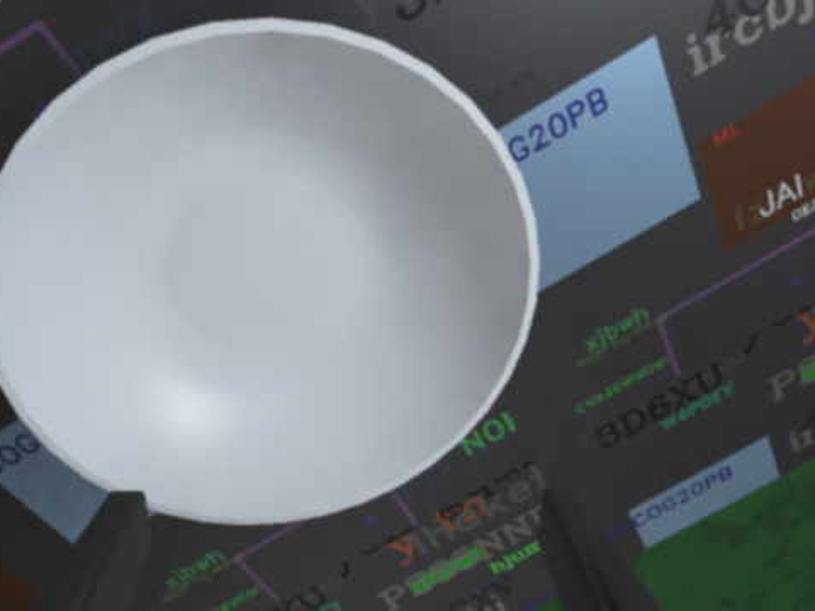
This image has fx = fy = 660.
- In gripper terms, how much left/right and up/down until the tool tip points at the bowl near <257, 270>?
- 3.2 centimetres left and 2.3 centimetres up
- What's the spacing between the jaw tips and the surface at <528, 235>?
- 11.0 centimetres
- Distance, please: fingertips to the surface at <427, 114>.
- 12.0 centimetres
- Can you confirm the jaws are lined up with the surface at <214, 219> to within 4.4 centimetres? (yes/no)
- no
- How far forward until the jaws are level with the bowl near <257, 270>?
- 10.8 centimetres
